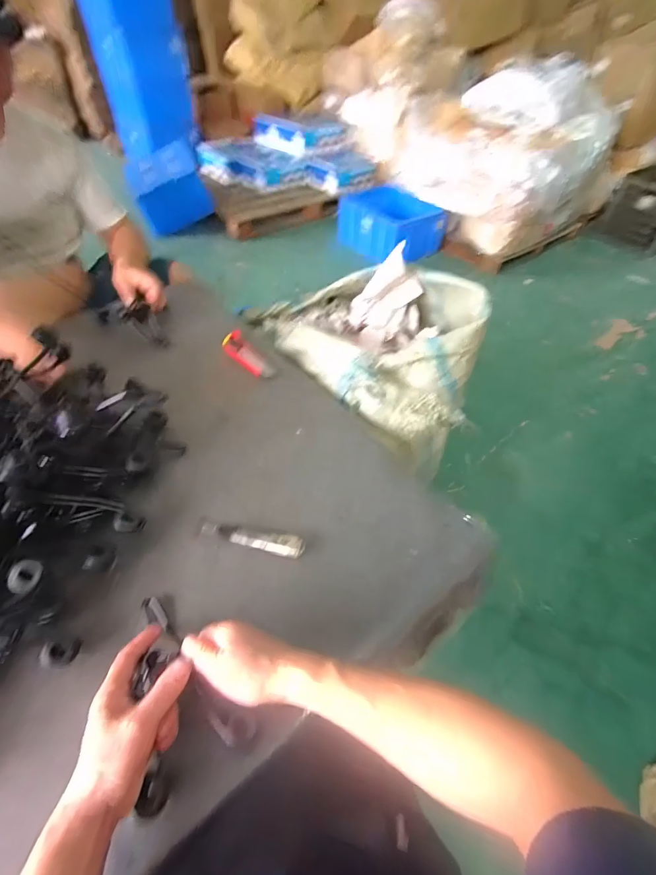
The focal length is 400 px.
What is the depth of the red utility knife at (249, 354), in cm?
80.3
